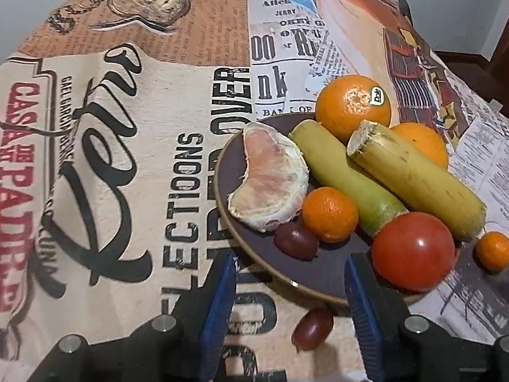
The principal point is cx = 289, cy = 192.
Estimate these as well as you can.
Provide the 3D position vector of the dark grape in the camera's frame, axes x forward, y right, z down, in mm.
(198, 3, 38)
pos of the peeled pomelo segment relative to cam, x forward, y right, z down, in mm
(225, -15, -2)
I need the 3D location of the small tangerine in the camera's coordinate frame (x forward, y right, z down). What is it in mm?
(219, 162, 58)
